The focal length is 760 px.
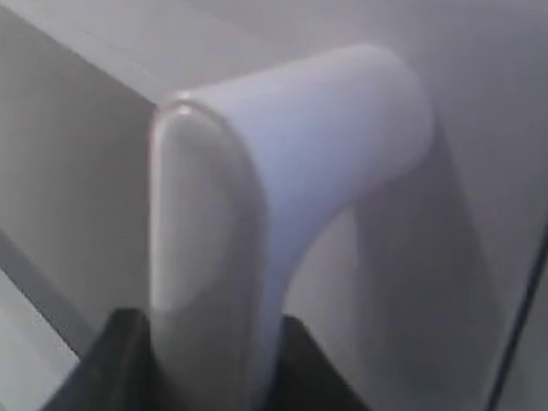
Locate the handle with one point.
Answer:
(221,203)

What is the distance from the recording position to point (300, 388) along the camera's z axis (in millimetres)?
92

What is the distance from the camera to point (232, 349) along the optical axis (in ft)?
0.301

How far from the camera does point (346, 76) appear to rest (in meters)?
0.086

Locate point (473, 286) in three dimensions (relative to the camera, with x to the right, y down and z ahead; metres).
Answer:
(0.024, 0.010, 0.097)

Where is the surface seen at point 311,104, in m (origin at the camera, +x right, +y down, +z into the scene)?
(0.004, -0.011, 0.082)

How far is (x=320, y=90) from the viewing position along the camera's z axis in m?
0.084

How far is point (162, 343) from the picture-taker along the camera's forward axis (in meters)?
0.099

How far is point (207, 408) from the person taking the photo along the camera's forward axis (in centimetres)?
9.7

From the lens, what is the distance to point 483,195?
9.1 centimetres

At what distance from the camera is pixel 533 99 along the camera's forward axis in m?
0.083
